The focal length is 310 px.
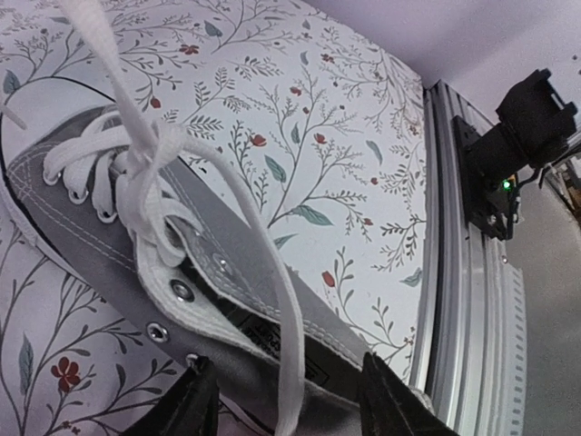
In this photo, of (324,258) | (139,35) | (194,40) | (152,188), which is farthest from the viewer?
(194,40)

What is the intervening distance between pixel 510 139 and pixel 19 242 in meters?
0.43

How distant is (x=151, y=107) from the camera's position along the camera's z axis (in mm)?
194

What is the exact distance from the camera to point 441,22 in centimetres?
39.0

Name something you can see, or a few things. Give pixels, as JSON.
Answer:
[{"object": "lace strand", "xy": [290, 317]}]

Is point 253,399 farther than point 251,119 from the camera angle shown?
No

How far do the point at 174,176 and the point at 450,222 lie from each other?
0.839ft

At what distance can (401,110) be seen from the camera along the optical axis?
0.34 metres

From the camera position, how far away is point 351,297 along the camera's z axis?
18.7cm

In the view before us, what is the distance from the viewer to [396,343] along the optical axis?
183 millimetres

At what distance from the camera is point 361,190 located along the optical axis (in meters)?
0.24

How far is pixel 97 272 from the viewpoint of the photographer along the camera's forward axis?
3.90 inches

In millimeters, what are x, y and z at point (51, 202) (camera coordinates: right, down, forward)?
(-95, -5, 100)

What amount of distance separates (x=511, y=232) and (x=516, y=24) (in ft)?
1.15

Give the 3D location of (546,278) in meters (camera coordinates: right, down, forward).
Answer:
(0.366, 0.091, 0.325)

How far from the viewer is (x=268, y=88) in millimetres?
252

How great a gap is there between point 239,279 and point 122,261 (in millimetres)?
45

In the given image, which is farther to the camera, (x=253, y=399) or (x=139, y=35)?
(x=139, y=35)
